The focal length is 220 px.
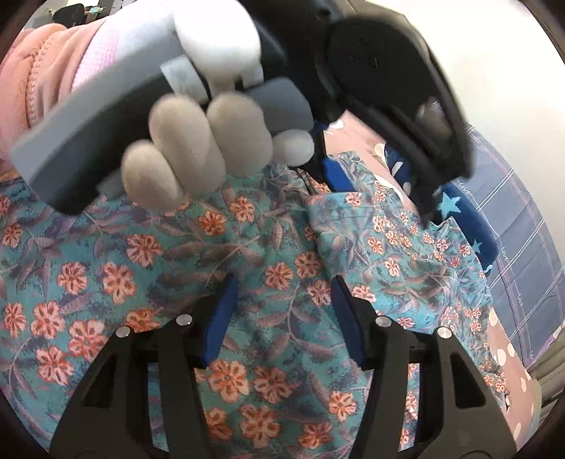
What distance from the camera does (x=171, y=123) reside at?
48 mm

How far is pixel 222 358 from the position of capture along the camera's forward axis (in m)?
0.080

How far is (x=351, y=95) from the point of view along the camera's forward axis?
72mm

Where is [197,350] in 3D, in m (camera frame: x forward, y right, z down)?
(0.061, -0.029, 0.043)

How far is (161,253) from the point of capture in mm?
95

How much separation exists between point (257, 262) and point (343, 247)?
0.065m

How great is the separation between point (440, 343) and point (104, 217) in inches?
6.42

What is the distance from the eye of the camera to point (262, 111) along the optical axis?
0.068m

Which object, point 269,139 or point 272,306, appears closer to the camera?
point 269,139

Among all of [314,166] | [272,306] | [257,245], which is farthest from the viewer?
[314,166]

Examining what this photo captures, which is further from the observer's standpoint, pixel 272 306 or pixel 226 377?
pixel 272 306

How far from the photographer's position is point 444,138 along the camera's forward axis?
0.069 m

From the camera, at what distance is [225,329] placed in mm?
82

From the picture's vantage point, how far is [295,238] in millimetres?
144

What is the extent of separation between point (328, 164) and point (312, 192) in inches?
1.29

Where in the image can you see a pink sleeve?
(45,71)

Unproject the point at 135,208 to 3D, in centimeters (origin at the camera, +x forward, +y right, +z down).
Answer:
(10.0, -8.2, -0.9)

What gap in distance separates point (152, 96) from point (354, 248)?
0.503 ft
